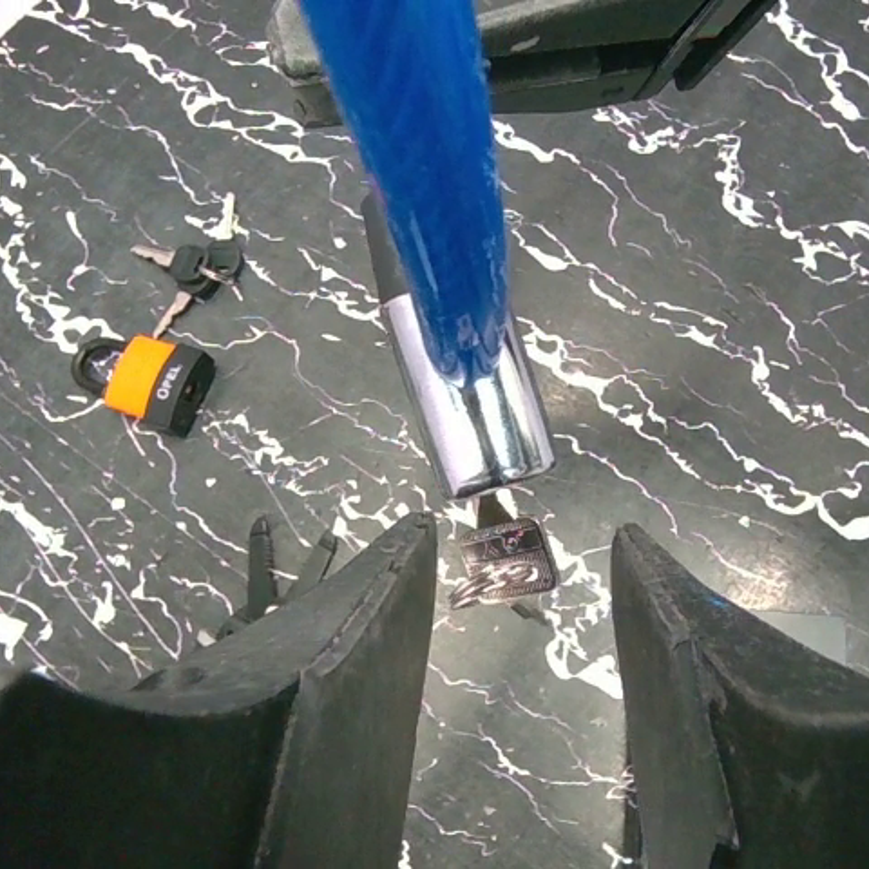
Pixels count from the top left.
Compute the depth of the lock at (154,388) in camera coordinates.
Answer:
16.0 inches
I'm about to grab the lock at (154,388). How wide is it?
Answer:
1.7 inches
